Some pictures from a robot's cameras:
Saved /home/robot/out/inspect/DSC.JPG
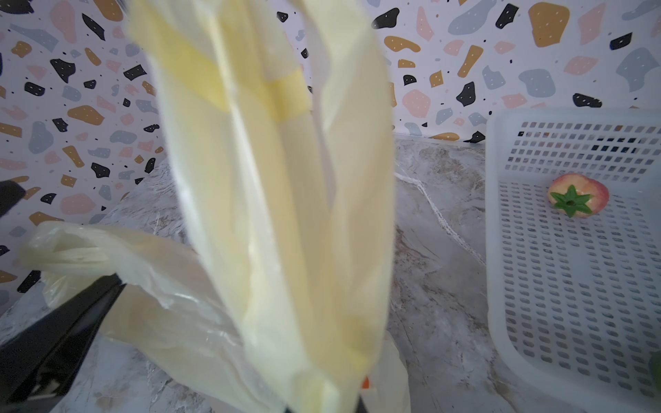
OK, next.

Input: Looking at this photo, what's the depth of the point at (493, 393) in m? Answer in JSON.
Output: {"value_m": 0.253}
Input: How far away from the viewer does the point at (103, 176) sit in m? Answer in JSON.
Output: {"value_m": 0.610}
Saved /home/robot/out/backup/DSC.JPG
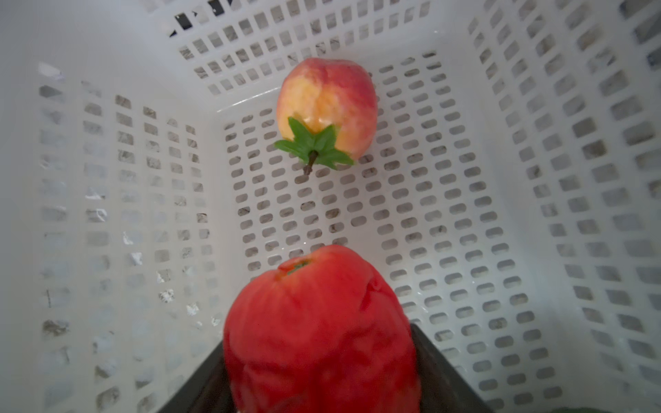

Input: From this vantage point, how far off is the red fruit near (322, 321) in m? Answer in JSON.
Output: {"value_m": 0.062}
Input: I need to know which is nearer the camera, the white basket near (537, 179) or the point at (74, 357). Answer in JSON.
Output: {"value": "point at (74, 357)"}
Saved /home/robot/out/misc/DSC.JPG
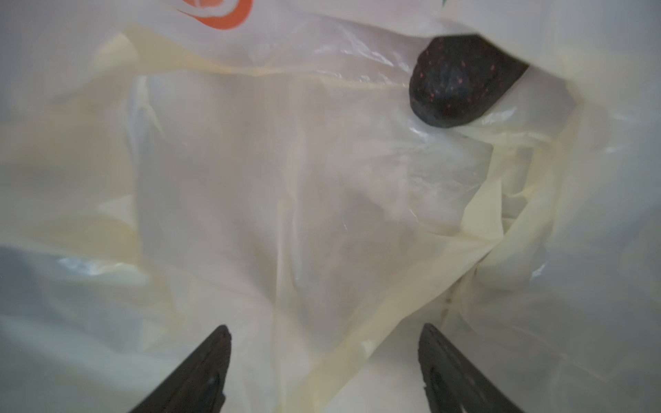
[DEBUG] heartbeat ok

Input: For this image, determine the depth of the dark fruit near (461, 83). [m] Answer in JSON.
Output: {"value_m": 0.129}
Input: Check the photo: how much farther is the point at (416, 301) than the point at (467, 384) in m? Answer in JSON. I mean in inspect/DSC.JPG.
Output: {"value_m": 0.061}
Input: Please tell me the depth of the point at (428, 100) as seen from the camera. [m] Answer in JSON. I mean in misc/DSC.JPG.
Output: {"value_m": 0.140}
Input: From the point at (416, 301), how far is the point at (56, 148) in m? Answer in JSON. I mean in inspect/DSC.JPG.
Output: {"value_m": 0.811}
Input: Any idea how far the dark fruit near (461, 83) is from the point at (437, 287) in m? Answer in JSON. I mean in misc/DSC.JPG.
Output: {"value_m": 0.119}
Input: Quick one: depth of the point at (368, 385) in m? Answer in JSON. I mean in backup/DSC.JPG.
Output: {"value_m": 0.061}
